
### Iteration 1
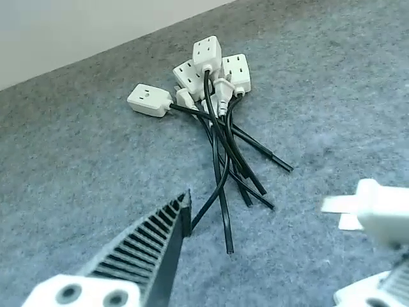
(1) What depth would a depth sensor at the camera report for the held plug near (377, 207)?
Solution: 3.7 inches
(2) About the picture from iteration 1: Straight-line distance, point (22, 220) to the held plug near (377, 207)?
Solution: 12.9 inches

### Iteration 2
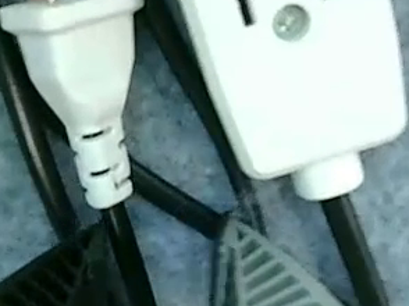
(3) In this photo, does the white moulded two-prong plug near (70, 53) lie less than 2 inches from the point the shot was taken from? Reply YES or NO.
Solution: NO
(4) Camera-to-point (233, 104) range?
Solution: 4.5 inches
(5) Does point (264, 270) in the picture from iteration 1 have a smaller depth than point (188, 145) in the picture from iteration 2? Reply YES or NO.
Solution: NO
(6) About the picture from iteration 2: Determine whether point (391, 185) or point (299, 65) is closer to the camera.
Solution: point (299, 65)
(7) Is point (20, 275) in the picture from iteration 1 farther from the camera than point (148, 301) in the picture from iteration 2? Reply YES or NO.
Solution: YES
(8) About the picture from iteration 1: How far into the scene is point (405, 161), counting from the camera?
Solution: 9.8 inches
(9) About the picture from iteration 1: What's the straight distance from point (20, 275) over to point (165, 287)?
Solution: 9.6 inches
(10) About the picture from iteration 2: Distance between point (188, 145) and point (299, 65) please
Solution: 1.4 inches
